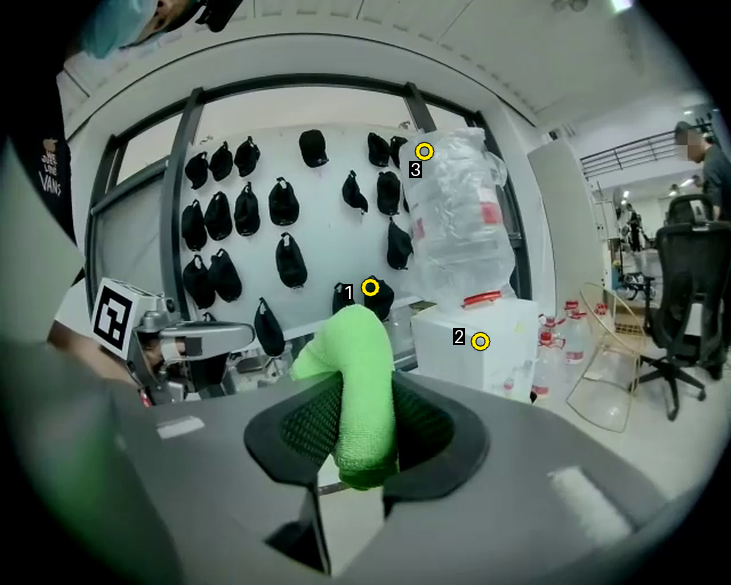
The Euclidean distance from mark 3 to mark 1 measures 0.642 m.
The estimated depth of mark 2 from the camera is 0.299 m.
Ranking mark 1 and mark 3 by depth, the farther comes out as mark 1.
